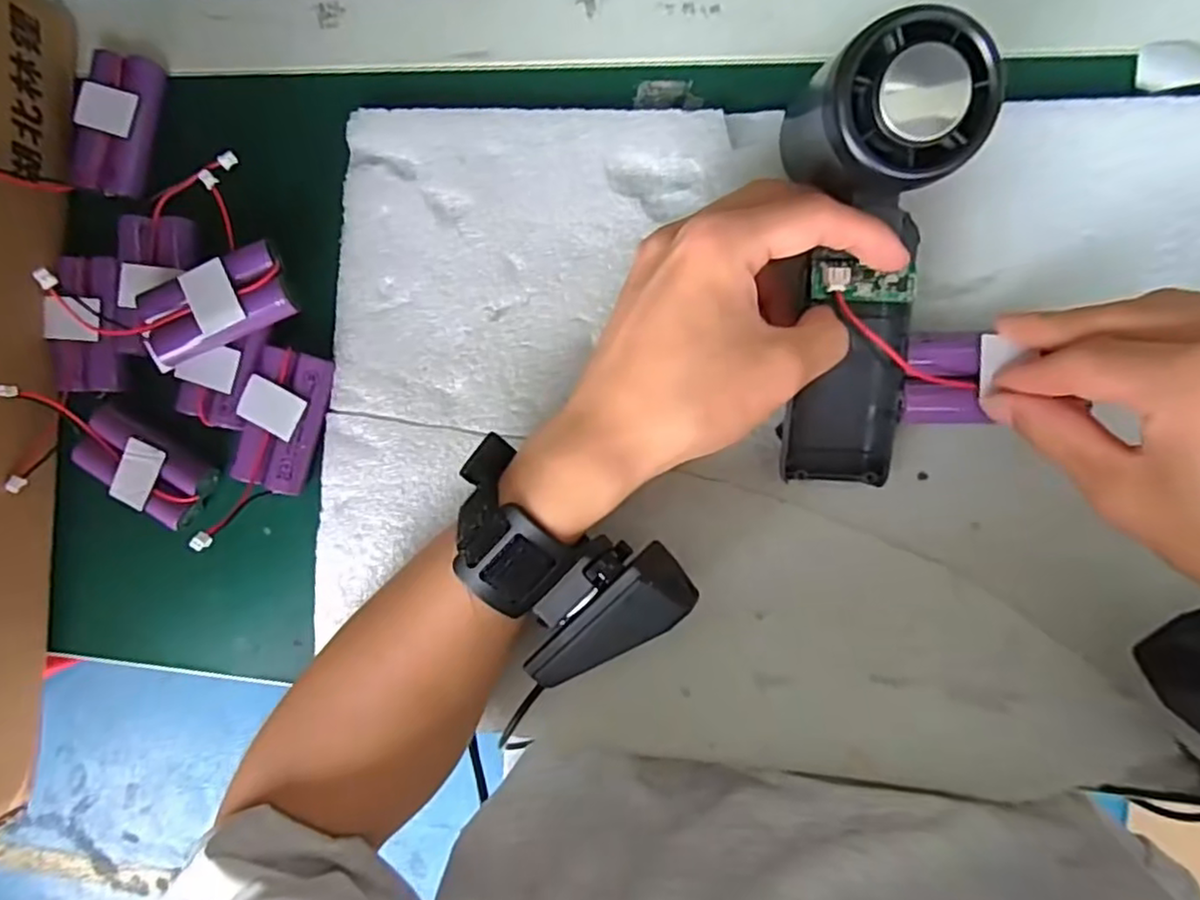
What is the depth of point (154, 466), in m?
0.32
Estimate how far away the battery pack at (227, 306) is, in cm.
31.0
